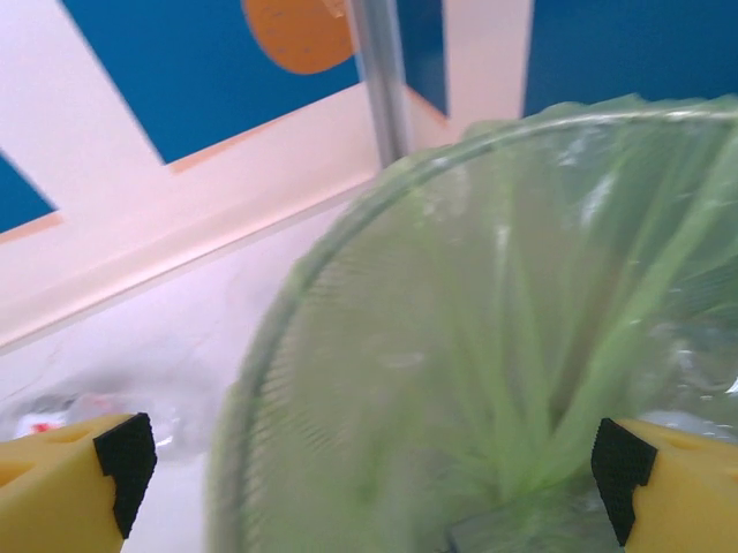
Input: what depth is the light-green bag located at [484, 346] at
Roughly is fine.
Output: Roughly 26 centimetres
Input: Can you tell how far the spot at [657, 348] is from the camera? Roughly is fine.
Output: Roughly 25 centimetres
Input: Is the spot at [148, 402] set back farther from the camera than the spot at [344, 389]? Write 1 for yes and 0 for no.
Output: 1
Input: How much larger is the depth of the spot at [660, 309] than that of the spot at [712, 509]? Roughly is fine.
Output: Roughly 17 centimetres
Input: Estimate depth: the spot at [670, 110]. Roughly is fine.
Output: Roughly 18 centimetres
Input: How far does the camera sit from the spot at [646, 130]? Roughly is fine.
Output: Roughly 18 centimetres
Input: Estimate the true distance between the spot at [670, 110] and the light-green bag located at [484, 346]. Roughly is fine.
Output: Roughly 14 centimetres
Input: Taking depth into account, what's the distance between the spot at [660, 309] and the spot at [646, 130]? Roughly is fine.
Output: Roughly 10 centimetres
